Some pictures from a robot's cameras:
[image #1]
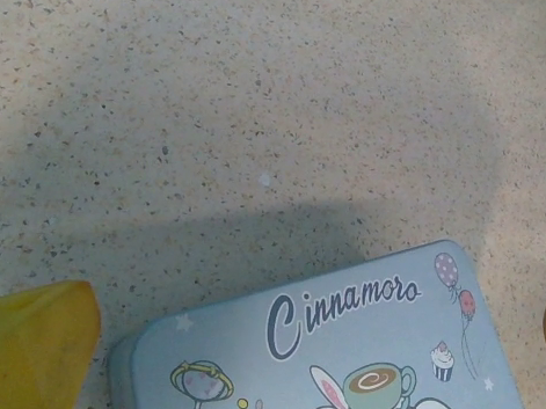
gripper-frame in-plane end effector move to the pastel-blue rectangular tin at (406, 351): 3.9 centimeters right, 10.0 centimeters down.
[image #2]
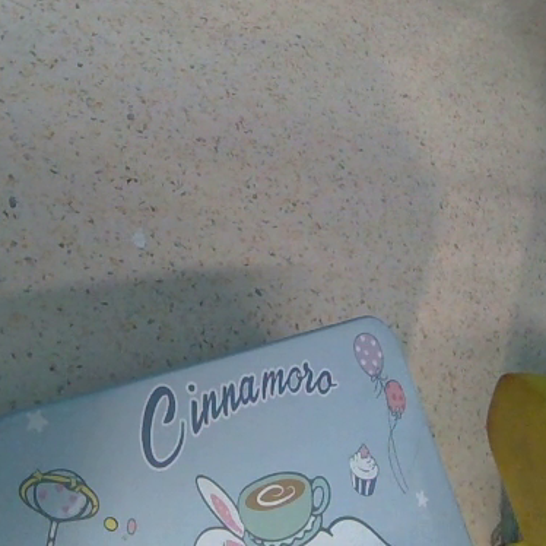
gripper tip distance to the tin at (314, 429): 12.5 centimeters.
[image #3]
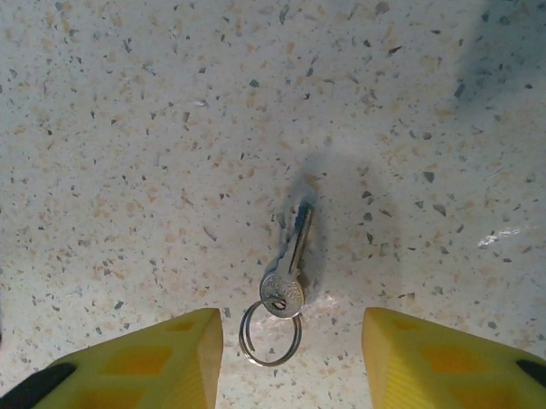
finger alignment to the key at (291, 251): 0.0 centimeters left, 0.6 centimeters up.
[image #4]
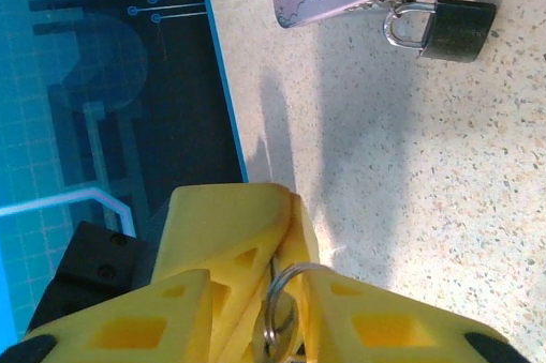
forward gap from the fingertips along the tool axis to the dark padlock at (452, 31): 14.4 centimeters.
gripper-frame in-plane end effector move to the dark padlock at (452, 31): 10.0 centimeters right, 2.6 centimeters up.
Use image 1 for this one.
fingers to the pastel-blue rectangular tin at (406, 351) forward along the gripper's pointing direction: 6.8 centimeters.
